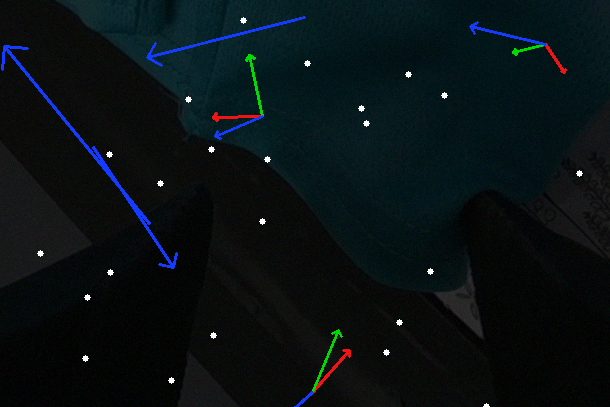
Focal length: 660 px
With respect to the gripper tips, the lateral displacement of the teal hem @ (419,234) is 1.7 centimeters to the right.
